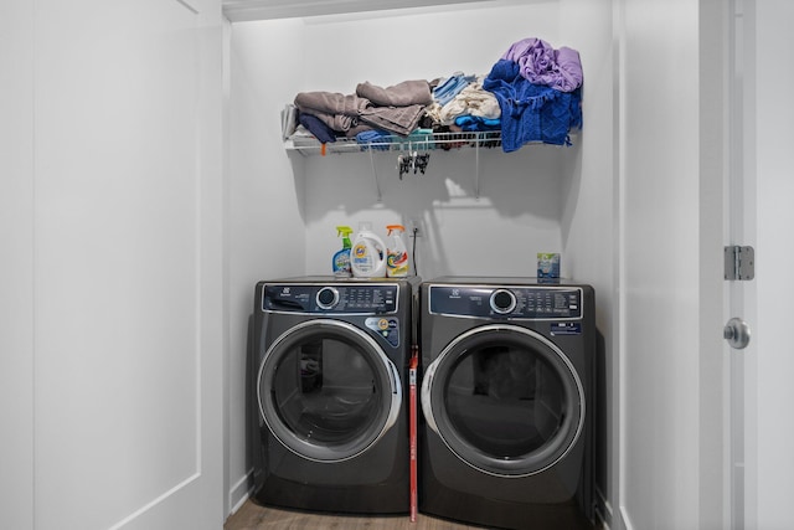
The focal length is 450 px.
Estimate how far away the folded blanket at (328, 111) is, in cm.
220.1
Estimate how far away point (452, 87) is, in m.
2.19
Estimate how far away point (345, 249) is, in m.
2.23
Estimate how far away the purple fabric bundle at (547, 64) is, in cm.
204.3
